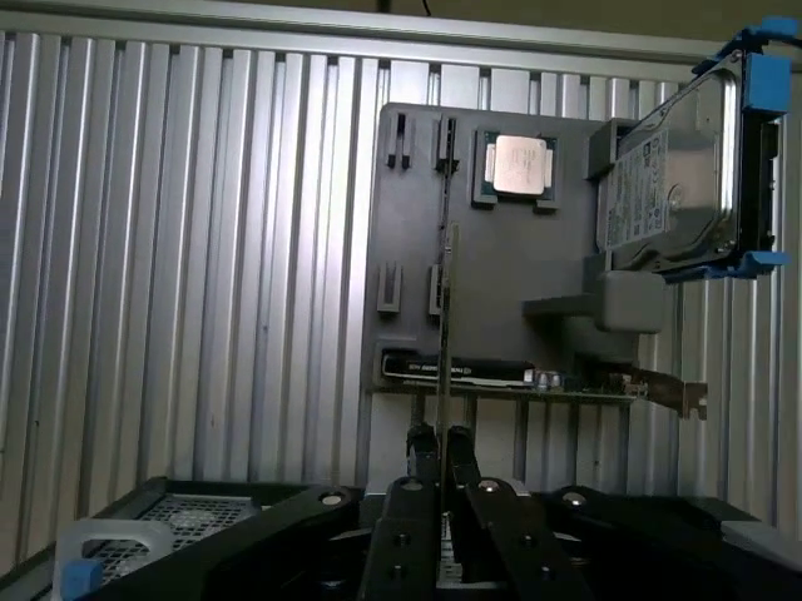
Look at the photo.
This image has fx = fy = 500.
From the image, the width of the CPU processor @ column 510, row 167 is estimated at 2.1 inches.
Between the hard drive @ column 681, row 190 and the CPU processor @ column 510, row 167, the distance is 4.9 inches.
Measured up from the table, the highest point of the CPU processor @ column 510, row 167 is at 1.0 inches.
